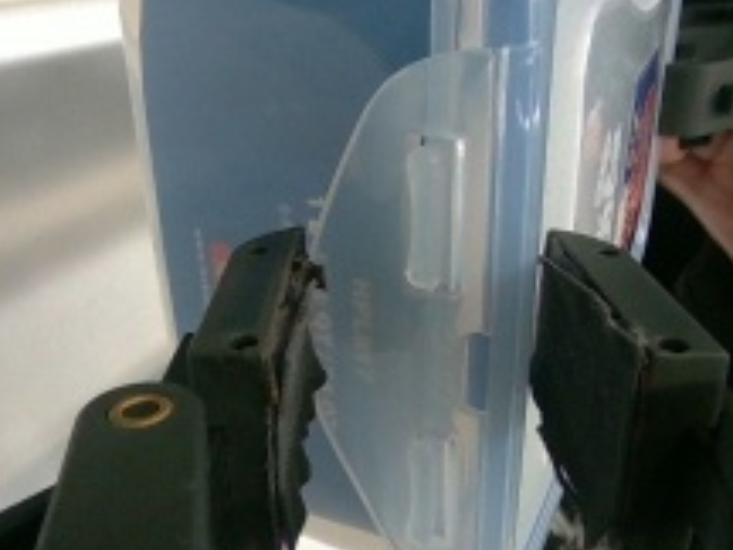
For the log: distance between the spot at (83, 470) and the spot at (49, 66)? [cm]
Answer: 22.1 cm
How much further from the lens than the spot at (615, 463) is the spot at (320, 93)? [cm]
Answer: 4.7 cm
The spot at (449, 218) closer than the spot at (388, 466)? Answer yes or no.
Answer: yes
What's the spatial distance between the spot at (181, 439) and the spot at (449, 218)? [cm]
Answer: 5.2 cm
